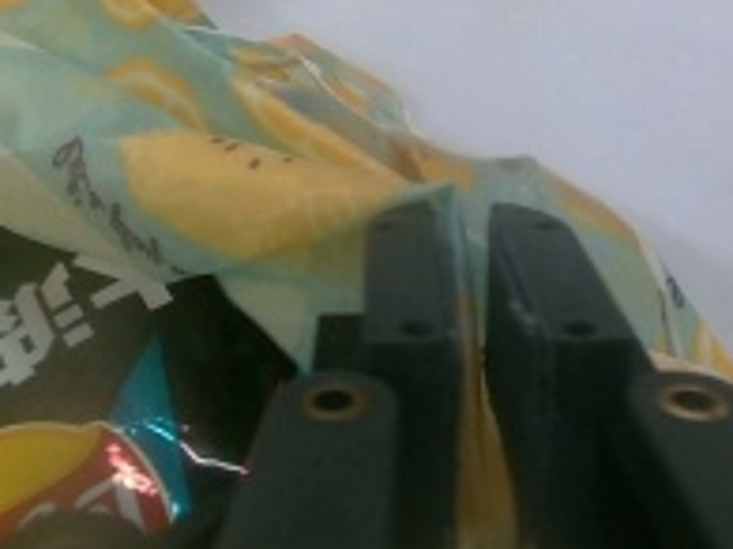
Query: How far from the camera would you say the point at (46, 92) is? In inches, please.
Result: The camera is 5.2 in from the point at (46, 92).
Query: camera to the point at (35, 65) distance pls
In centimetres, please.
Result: It's 13.9 cm away.
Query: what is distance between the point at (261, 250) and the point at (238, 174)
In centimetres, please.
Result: 1.2 cm or so.
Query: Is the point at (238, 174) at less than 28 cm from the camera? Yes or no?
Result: Yes.
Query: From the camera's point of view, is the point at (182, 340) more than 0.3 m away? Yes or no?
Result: No.
